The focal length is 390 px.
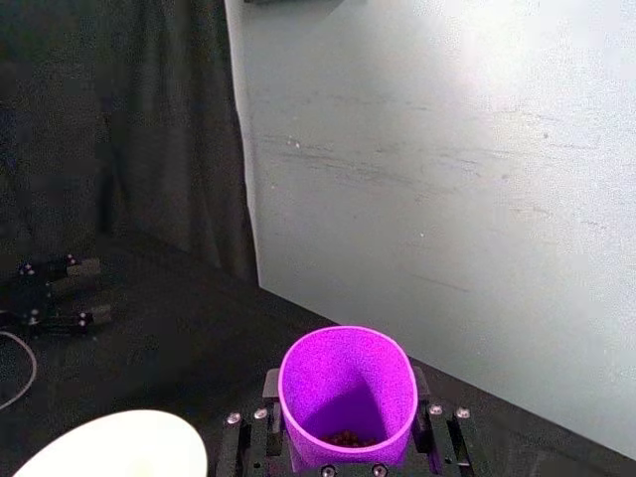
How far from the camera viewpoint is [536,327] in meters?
0.688

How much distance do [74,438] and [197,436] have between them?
0.309 ft

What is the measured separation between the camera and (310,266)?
1000mm

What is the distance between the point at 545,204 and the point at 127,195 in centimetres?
86.3

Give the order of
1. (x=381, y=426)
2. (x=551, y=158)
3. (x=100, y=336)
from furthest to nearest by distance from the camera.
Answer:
(x=551, y=158)
(x=100, y=336)
(x=381, y=426)

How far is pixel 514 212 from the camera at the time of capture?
0.652 metres

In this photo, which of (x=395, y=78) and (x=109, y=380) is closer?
(x=109, y=380)

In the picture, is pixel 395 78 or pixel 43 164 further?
pixel 43 164

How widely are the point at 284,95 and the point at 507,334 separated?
0.682 metres

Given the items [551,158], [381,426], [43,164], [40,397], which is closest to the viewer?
[381,426]

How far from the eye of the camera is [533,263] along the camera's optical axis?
65.8cm

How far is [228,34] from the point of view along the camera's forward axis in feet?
2.966

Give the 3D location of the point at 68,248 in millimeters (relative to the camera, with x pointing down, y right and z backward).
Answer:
(21, -527, -821)

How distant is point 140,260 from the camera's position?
0.752 m

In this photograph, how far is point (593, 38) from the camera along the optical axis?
522 millimetres

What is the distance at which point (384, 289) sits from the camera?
87.3cm

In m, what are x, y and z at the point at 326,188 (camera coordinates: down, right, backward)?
(-0.115, 0.021, -0.891)

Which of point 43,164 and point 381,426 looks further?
point 43,164

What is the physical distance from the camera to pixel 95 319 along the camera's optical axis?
0.417 meters

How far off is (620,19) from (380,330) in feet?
2.269

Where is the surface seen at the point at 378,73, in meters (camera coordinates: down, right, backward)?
(-0.311, 0.114, -0.730)

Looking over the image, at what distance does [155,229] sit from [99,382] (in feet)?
1.836

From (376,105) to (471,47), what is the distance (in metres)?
0.194
